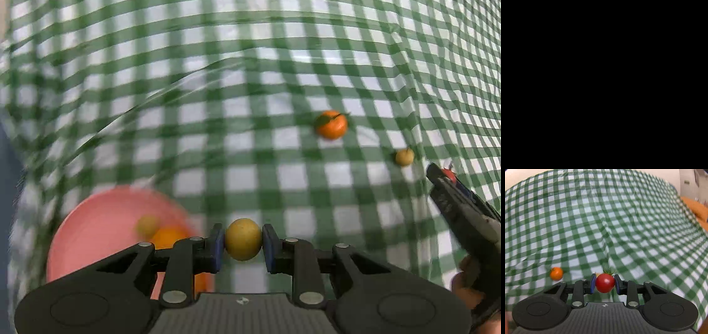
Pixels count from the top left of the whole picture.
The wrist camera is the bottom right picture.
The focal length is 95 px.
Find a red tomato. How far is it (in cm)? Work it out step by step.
Location: (605, 282)
Edge pixels: (605, 273), (605, 293)
Apparent size = 293 - 273 = 20 px
Actual size: about 2.8 cm
Depth = focal length * actual size / apparent size = 95 * 2.8 / 20 = 13.3 cm
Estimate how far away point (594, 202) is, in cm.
46.4
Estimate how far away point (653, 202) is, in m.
0.554
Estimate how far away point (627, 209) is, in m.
0.485
